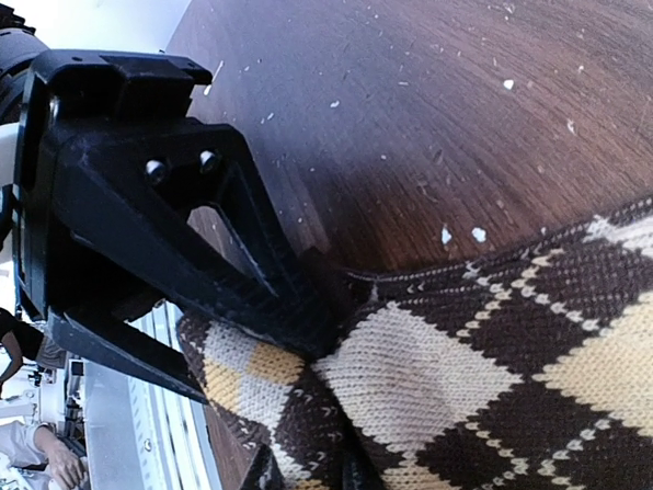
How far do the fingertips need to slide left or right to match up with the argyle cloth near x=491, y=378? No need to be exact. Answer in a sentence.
Seen from the wrist camera, the argyle cloth near x=491, y=378 is offset from the fingertips by 4 centimeters to the right.
